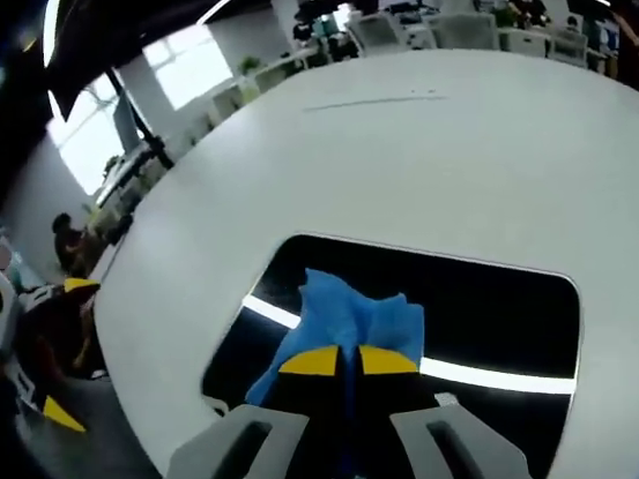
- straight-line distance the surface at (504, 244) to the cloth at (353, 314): 11.7 centimeters
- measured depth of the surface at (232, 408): 12.8 centimeters
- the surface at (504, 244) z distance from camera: 13.4 centimeters
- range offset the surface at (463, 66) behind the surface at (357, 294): 28.7 centimeters
